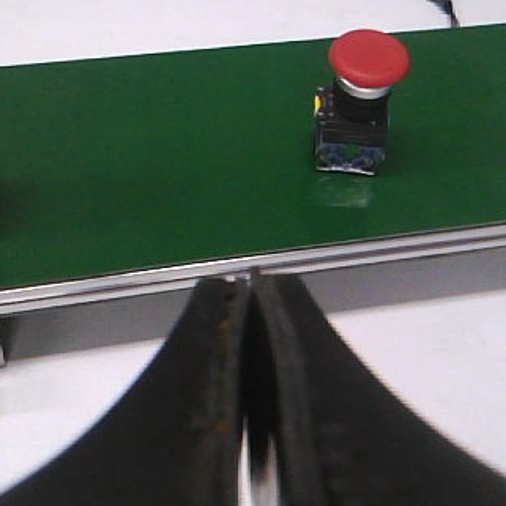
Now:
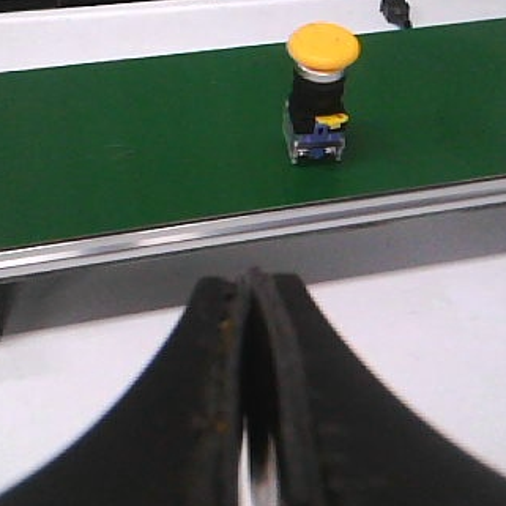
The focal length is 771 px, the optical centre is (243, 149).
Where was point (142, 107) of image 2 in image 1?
[162, 115]
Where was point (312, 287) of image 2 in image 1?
[337, 316]
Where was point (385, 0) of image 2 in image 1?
out of view
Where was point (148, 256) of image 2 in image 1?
[165, 291]
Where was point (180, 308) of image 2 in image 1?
hidden
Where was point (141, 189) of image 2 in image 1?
[159, 218]
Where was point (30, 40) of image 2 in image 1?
[38, 5]
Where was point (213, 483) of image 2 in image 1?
on the gripper
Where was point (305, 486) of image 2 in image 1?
on the gripper
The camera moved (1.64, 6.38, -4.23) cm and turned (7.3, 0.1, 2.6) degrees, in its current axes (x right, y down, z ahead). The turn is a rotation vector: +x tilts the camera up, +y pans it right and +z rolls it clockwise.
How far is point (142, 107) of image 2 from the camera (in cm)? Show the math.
In image 1: (162, 115)
Lens distortion: small
Without the rotation = (162, 115) rotated by (-7.3, -0.1, -2.6) degrees = (161, 217)
Disparity in y = 217 - 107 = 110 px
Pixels from centre = 217 - 149 = 68 px
Depth = (focal length * move down - pixels from centre * move ahead) / disparity = (771 * 6.38 - 68 * (-4.23)) / 110 = (4918.98 - (-287.64)) / 110 = 5206.62 / 110 = 47.3 cm
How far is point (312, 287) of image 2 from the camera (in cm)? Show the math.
In image 1: (337, 316)
Lens distortion: small
Without the rotation = (337, 316) rotated by (-7.3, -0.1, -2.6) degrees = (349, 418)
Disparity in y = 418 - 287 = 131 px
Pixels from centre = 418 - 149 = 269 px
Depth = (focal length * move down - pixels from centre * move ahead) / disparity = (771 * 6.38 - 269 * (-4.23)) / 131 = (4918.98 - (-1137.87)) / 131 = 6056.85 / 131 = 46.2 cm
